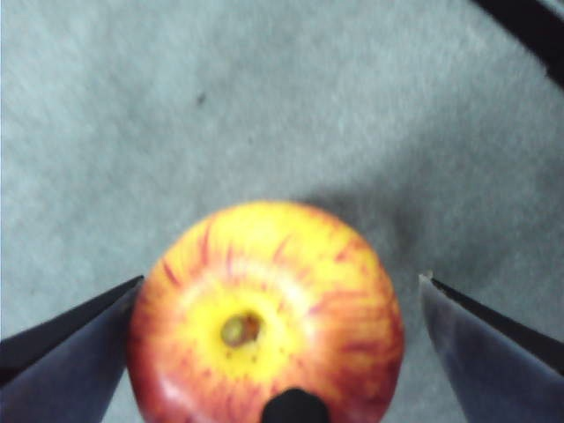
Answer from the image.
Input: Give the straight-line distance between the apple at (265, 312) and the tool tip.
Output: It's 0.04 metres.
